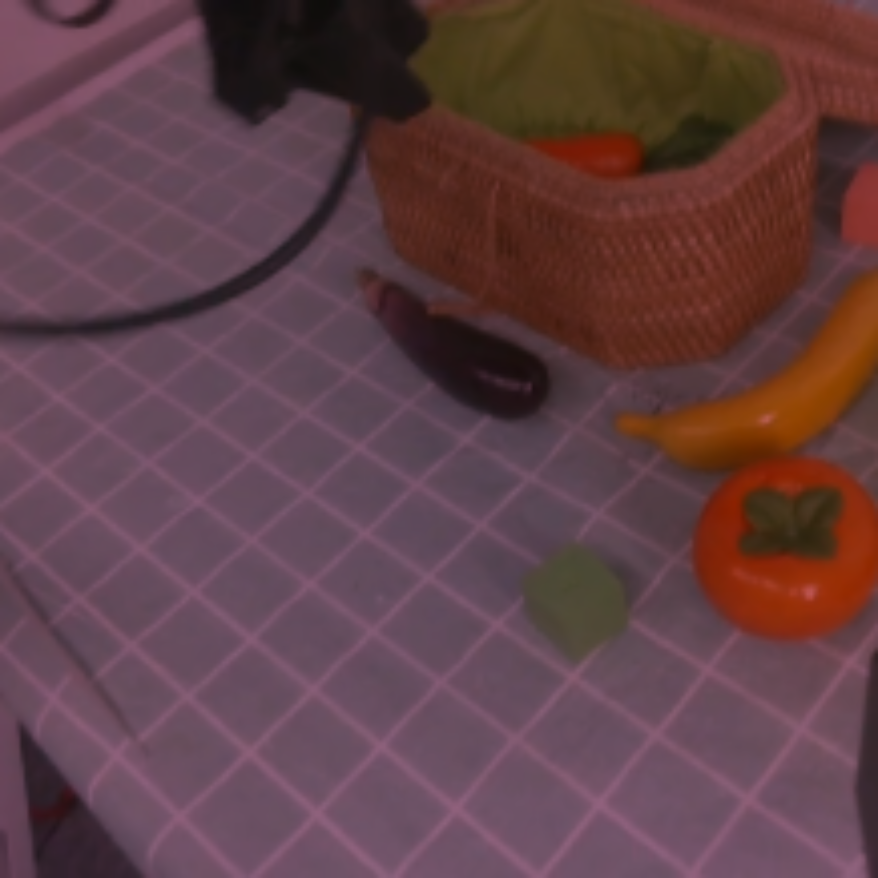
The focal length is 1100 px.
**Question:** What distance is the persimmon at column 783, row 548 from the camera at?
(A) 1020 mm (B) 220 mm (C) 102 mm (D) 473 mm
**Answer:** (D)

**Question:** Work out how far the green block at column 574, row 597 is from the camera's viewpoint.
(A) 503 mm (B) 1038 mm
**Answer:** (A)

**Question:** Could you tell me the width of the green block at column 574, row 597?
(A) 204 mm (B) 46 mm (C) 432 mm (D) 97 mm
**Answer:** (B)

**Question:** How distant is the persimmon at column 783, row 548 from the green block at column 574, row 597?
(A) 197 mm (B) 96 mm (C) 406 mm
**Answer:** (B)

